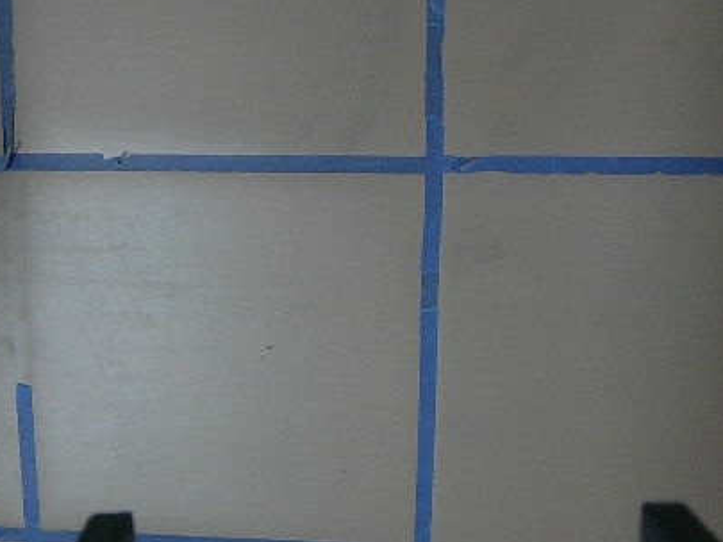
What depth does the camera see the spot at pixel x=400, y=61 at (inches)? 17.9 in
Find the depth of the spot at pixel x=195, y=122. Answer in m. 0.466 m
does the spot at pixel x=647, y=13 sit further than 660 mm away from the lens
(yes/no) no
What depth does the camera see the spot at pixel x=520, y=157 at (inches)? 18.3 in
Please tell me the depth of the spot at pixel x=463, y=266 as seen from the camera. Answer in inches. 18.9 in
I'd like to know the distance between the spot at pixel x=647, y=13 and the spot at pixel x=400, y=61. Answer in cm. 13.3 cm
